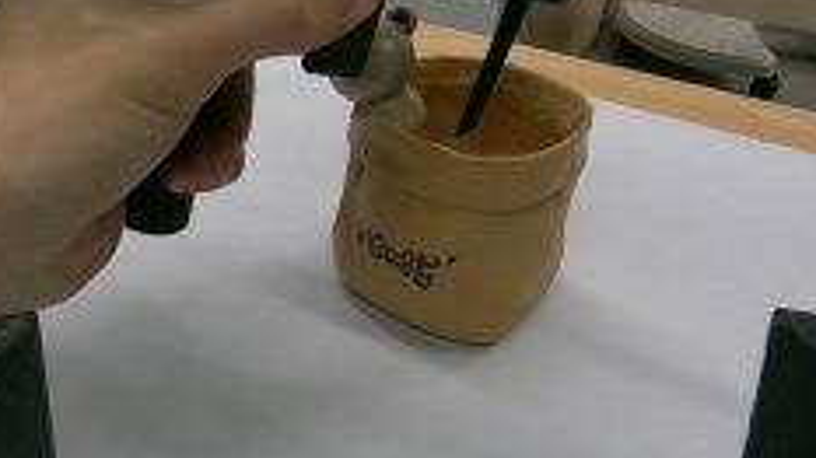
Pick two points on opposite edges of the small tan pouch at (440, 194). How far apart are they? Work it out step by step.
Actual size: about 7.5 cm
Edge pixels: (347, 175), (566, 221)
Size in pixels = sqrt((566 - 347)^2 + (221 - 175)^2) = 224 px
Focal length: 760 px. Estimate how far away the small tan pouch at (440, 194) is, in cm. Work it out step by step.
Distance = focal length * actual size / size in pixels = 760 * 7.5 / 224 = 25.4 cm
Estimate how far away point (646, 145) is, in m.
0.376
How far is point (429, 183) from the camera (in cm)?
23.5
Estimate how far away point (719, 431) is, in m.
0.238
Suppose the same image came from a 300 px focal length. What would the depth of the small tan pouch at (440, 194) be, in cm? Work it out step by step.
Distance = focal length * actual size / size in pixels = 300 * 7.5 / 224 = 10.0 cm
